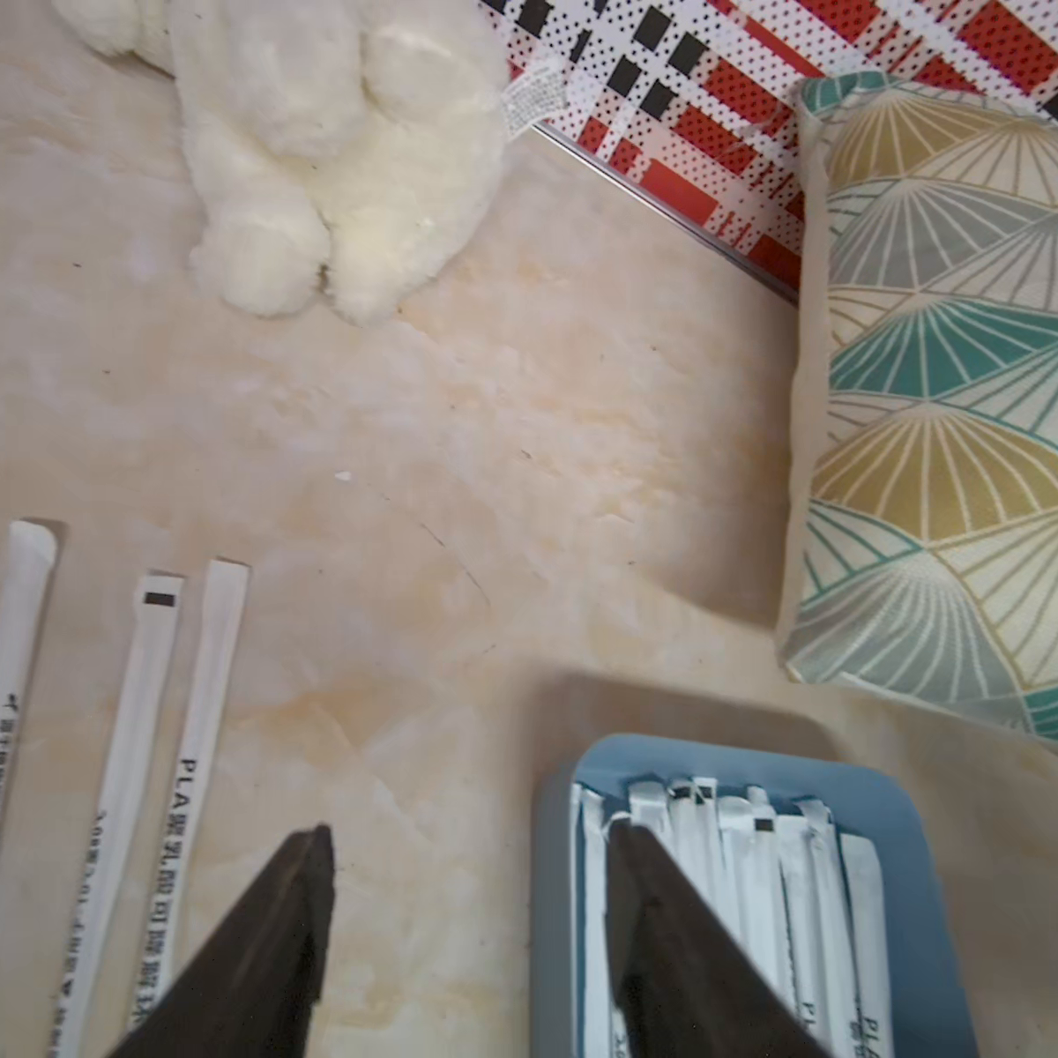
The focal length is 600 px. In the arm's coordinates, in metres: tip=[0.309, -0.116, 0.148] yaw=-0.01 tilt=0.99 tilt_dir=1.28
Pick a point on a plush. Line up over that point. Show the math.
Plush: at (342, 100)
Spot straight below the gripper: (309, 851)
Gap right in the picture ≈ -0.033 m (as if seen from straight overhead; perspective puts the point's pixel right of the landing spot)
Gap up in the picture ≈ 0.224 m
Picture right, in the arm's axes = (cos(yaw), sin(yaw)) = (cos(-0.01), sin(-0.01)) = (1.000, -0.010)
Picture up, in the arm's axes = (-sin(yaw), cos(yaw)) = (0.010, 1.000)
Move = gap right · picture right + gap up · picture up = -0.033 · (1.000, -0.010) + 0.224 · (0.010, 1.000) = (-0.031, 0.224) m
New position = tip + move = (0.309, -0.116) + (-0.031, 0.224) = (0.278, 0.108) m
Length of the move = √((-0.031)² + 0.224²) = 0.226 m
Lined up before moving (within 0.02 m)? 0.226 ≥ 0.02, so no
